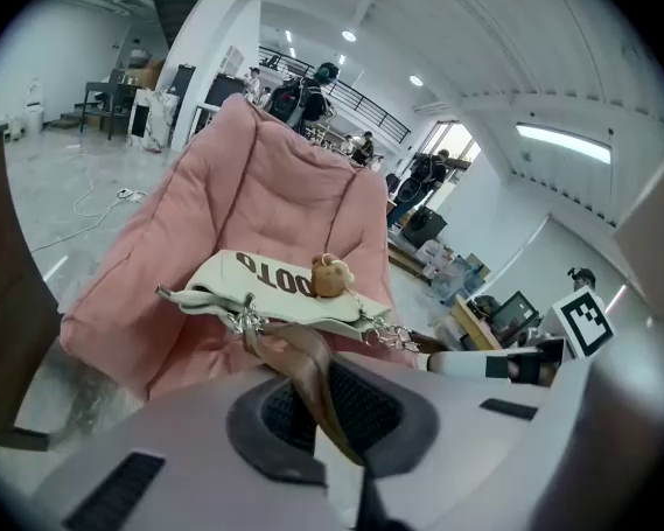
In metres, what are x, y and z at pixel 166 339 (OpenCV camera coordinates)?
(-0.257, 0.115, 0.196)

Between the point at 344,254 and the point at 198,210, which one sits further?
the point at 344,254

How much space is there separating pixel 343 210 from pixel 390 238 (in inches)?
105.52

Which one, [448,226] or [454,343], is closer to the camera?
[454,343]

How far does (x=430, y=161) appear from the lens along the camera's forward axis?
245.9 cm

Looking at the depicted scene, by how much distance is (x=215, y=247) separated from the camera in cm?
41.6

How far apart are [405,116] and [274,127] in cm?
620.6

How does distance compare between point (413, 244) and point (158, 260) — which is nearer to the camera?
point (158, 260)

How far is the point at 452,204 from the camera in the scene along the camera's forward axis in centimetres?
363.4

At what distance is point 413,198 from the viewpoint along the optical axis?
2.68m

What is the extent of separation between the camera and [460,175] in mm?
3818

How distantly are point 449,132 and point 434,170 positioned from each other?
3.62 m

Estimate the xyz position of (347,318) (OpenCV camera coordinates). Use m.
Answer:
(0.024, 0.083, 0.271)

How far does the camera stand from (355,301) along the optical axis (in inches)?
13.02

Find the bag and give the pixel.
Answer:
(280, 286)

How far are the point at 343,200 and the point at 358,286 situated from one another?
1.081 feet

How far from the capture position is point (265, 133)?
43.7 centimetres

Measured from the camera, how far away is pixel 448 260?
285.4 centimetres
